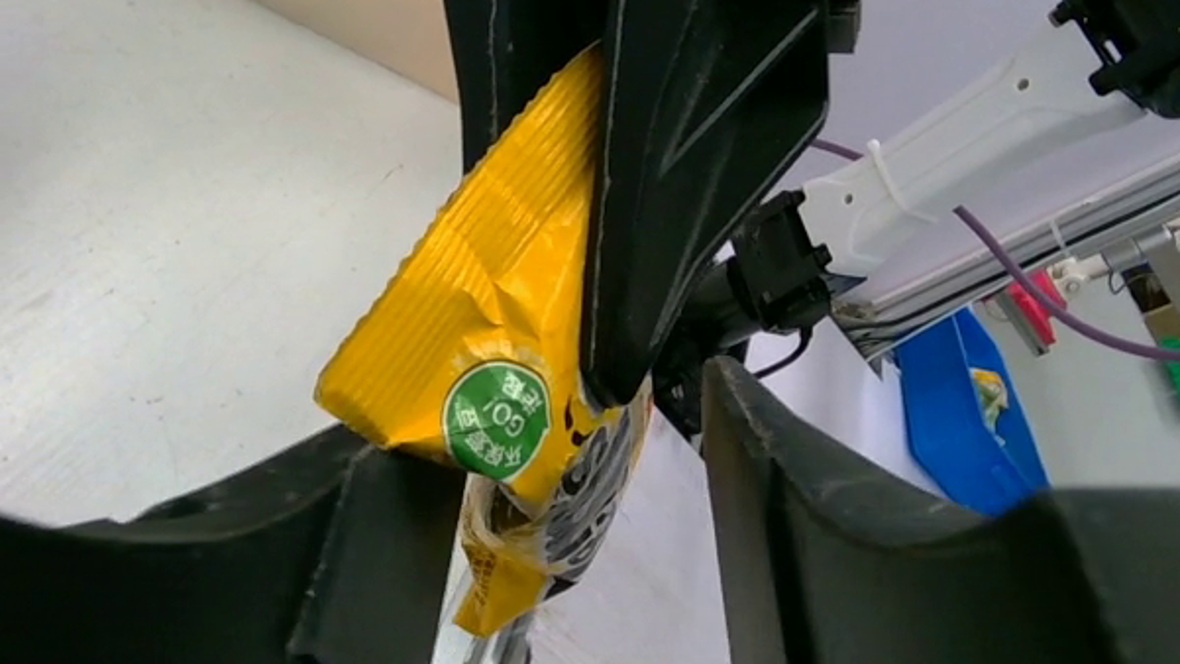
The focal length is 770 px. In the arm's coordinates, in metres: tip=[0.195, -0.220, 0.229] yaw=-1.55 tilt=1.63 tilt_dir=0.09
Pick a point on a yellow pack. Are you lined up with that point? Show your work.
Yellow pack: at (460, 366)
Where the gripper would land if lowered vertically: (148, 644)
Error right in the picture ≈ -0.038 m (measured in the arm's xy plane; from this camera angle, the point appears right of the landing spot)
Error up in the picture ≈ -0.029 m (measured in the arm's xy plane; from this camera angle, the point appears above the landing spot)
Picture right, in the arm's axes = (cos(yaw), sin(yaw)) = (cos(-1.55), sin(-1.55)) = (0.021, -1.000)
Picture up, in the arm's axes = (-sin(yaw), cos(yaw)) = (1.000, 0.021)
Move = error right × picture right + error up × picture up = -0.038 × (0.021, -1.000) + (-0.029) × (1.000, 0.021) = (-0.030, 0.037) m
Target = tip + move = (0.195, -0.220) + (-0.030, 0.037) = (0.165, -0.183) m
Length of the move = √((-0.030)² + 0.037²) = 0.048 m
Lined up (within 0.02 m)? 0.048 ≥ 0.02, so no
